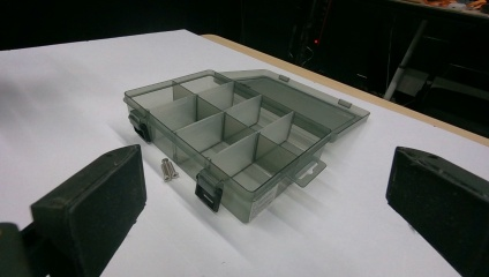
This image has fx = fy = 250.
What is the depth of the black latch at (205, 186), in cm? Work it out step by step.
Physical size ≈ 2.7 cm
Opposite edges: (197, 178), (220, 201)
Size in pixels = sqrt((220 - 197)^2 + (201 - 178)^2) = 33 px
Distance from the camera = focal length * physical size / size in pixels = 250 * 2.7 / 33 = 20.5 cm
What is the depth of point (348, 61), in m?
1.75
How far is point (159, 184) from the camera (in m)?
0.23
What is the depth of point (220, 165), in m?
0.22
